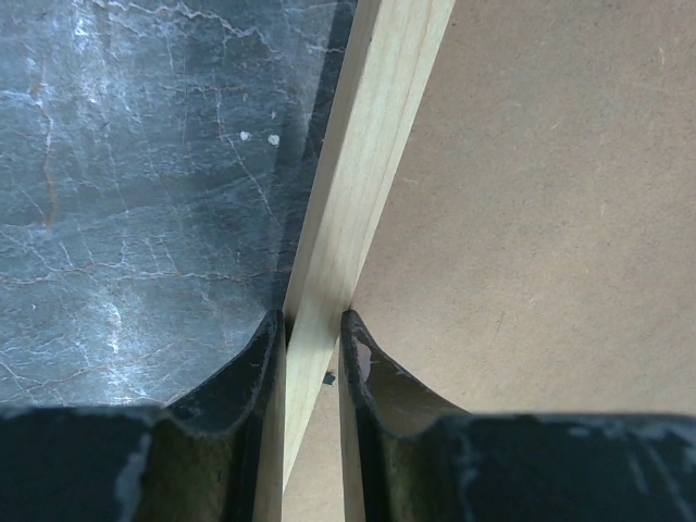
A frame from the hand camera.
What depth would a depth sensor at the camera report for the point at column 633, row 364 in cm? No need to be exact.
Answer: Somewhere near 21 cm.
i need the depth for the point at column 392, row 258
I need it in cm. No need to be exact.
Answer: Roughly 14 cm from the viewpoint.
What's the spatial distance between the point at column 392, row 258 and the point at column 536, row 162 in cm? No need to be exact.
Answer: ~5 cm
depth of the point at column 661, row 87
I need it in cm. No need to be exact.
Answer: Around 13 cm.
I'm wondering how far the point at column 438, row 35 is from the point at column 377, row 340. I need it in cm. No need to be exact.
Answer: That's roughly 10 cm.
